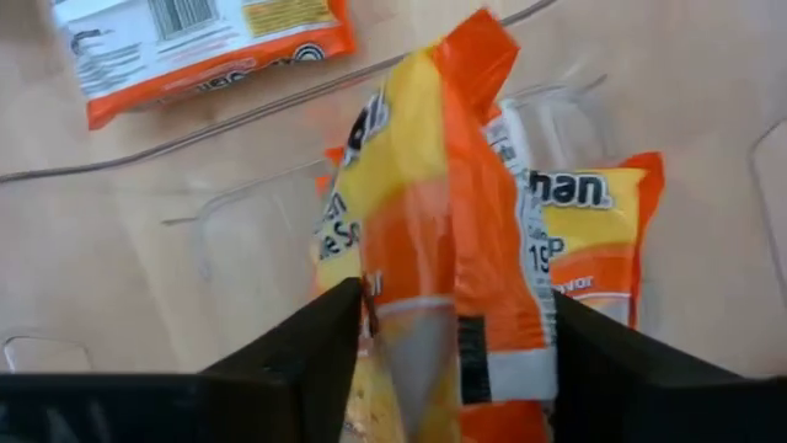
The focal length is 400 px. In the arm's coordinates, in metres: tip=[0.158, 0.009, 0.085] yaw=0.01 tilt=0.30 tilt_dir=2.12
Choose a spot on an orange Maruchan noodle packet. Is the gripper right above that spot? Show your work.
Orange Maruchan noodle packet: pixel (160, 51)
Spot straight below the gripper: (434, 290)
Error right in the image: about -0.125 m
Error up in the image: about 0.087 m
Image right, in the arm's axes = (cos(yaw), sin(yaw)) = (cos(0.01), sin(0.01)) = (1.000, 0.010)
Image up, in the arm's axes = (-sin(yaw), cos(yaw)) = (-0.010, 1.000)
Move = error right * image right + error up * image up = -0.125 * (1.000, 0.010) + 0.087 * (-0.010, 1.000) = (-0.126, 0.086) m
Goal = tip + move = (0.158, 0.009) + (-0.126, 0.086) = (0.032, 0.095) m
Length of the move = sqrt((-0.126)^2 + 0.086^2) = 0.153 m
Lined up (within 0.02 m)? 0.153 >= 0.02, so no
